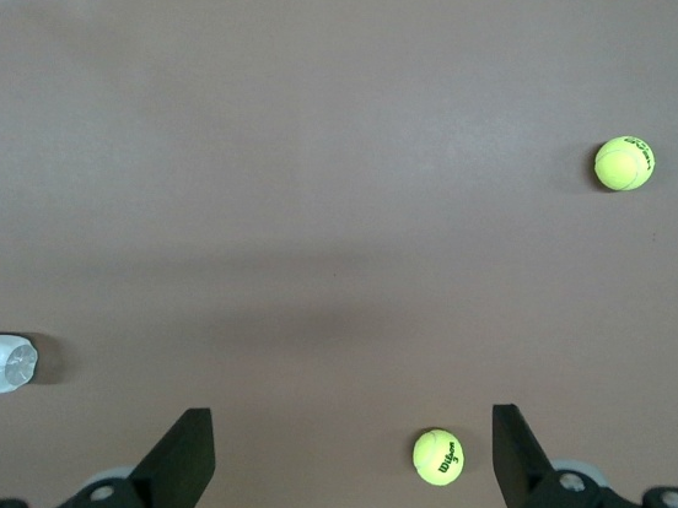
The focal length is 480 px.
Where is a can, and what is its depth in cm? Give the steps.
Position in the image: (10, 362)
Opposite edges: (13, 335), (13, 390)
Size in the image = 390 - 335 = 55 px
Real size ≈ 7.4 cm
Depth = focal length × real size / size in the image = 480 × 7.4 / 55 = 64.6 cm
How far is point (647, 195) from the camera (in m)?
0.625
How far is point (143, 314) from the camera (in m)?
0.662
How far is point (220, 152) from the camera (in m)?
0.631
